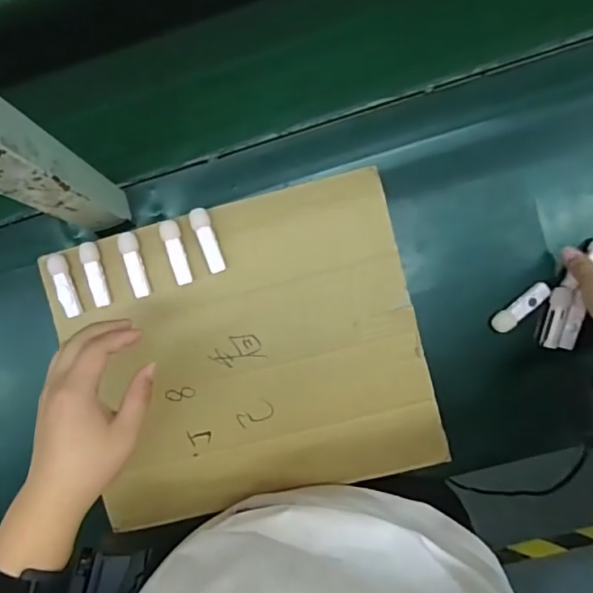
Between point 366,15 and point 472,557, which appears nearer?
point 472,557

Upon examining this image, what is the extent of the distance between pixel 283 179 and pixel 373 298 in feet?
0.561

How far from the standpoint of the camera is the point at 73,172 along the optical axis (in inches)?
15.60

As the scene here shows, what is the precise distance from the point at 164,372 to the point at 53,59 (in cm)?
41.7

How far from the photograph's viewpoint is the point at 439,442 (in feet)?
1.771

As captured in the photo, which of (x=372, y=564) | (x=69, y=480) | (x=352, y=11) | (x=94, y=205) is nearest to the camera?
(x=69, y=480)

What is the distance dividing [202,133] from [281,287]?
8.41 inches

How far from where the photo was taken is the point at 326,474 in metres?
0.543

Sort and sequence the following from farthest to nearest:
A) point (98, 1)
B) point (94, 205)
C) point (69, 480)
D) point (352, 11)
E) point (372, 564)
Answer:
point (98, 1) → point (352, 11) → point (94, 205) → point (372, 564) → point (69, 480)

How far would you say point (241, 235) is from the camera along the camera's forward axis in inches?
19.98

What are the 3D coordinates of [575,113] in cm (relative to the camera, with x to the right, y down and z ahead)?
(28.6, -19.3, 61.8)

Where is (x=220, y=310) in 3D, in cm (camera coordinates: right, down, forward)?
(-7.9, 1.4, 51.6)

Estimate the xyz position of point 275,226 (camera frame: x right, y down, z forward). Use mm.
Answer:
(-24, -68, 509)

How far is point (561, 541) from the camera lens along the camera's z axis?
131.5cm

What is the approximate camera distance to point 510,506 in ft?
4.456

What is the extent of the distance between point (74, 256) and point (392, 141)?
36.5 centimetres

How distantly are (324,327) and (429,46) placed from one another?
0.320m

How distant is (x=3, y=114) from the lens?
0.288m

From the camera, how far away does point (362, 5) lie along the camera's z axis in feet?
1.855

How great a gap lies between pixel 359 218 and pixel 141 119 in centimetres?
27.5

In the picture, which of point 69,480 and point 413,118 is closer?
point 69,480

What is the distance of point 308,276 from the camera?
1.709ft

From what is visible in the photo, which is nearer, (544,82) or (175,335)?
(175,335)
